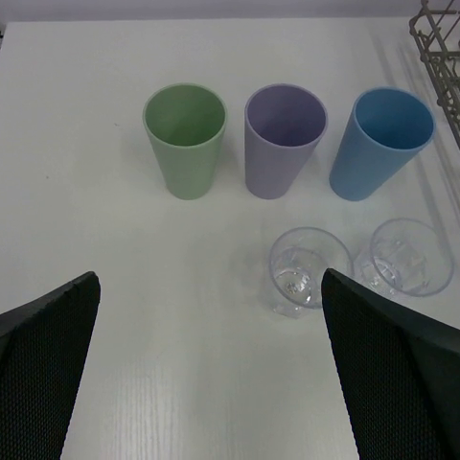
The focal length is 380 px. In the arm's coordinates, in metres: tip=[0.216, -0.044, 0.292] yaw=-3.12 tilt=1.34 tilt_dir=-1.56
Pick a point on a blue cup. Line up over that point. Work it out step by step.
Blue cup: pixel (390, 126)
Where the gripper would land: (202, 365)
Gap right in the picture ≈ 0.220 m
Gap up in the picture ≈ 0.255 m
Picture right, in the arm's axes = (cos(yaw), sin(yaw)) = (cos(-3.12), sin(-3.12)) = (-1.000, -0.022)
Picture up, in the arm's axes = (-sin(yaw), cos(yaw)) = (0.022, -1.000)
Move = gap right × picture right + gap up × picture up = 0.220 × (-1.000, -0.022) + 0.255 × (0.022, -1.000) = (-0.214, -0.260) m
New position = tip + move = (0.216, -0.044) + (-0.214, -0.260) = (0.002, -0.304) m
Length of the move = √((-0.214)² + (-0.260)²) = 0.337 m
Lined up to begin with (within 0.02 m)? 0.337 ≥ 0.02, so no
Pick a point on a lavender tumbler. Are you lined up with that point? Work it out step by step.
Lavender tumbler: pixel (286, 117)
Where the gripper would land: (202, 365)
Gap right in the picture ≈ 0.095 m
Gap up in the picture ≈ 0.264 m
Picture right, in the arm's axes = (cos(yaw), sin(yaw)) = (cos(-3.12), sin(-3.12)) = (-1.000, -0.022)
Picture up, in the arm's axes = (-sin(yaw), cos(yaw)) = (0.022, -1.000)
Move = gap right × picture right + gap up × picture up = 0.095 × (-1.000, -0.022) + 0.264 × (0.022, -1.000) = (-0.089, -0.266) m
New position = tip + move = (0.216, -0.044) + (-0.089, -0.266) = (0.127, -0.310) m
Length of the move = √((-0.089)² + (-0.266)²) = 0.280 m
Lined up (within 0.02 m)? 0.280 ≥ 0.02, so no
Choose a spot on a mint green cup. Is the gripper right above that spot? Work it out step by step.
Mint green cup: pixel (185, 115)
Where the gripper would land: (202, 365)
Gap right in the picture ≈ -0.022 m
Gap up in the picture ≈ 0.264 m
Picture right, in the arm's axes = (cos(yaw), sin(yaw)) = (cos(-3.12), sin(-3.12)) = (-1.000, -0.022)
Picture up, in the arm's axes = (-sin(yaw), cos(yaw)) = (0.022, -1.000)
Move = gap right × picture right + gap up × picture up = -0.022 × (-1.000, -0.022) + 0.264 × (0.022, -1.000) = (0.028, -0.264) m
New position = tip + move = (0.216, -0.044) + (0.028, -0.264) = (0.244, -0.308) m
Length of the move = √(0.028² + (-0.264)²) = 0.265 m
Lined up (within 0.02 m)? 0.265 ≥ 0.02, so no
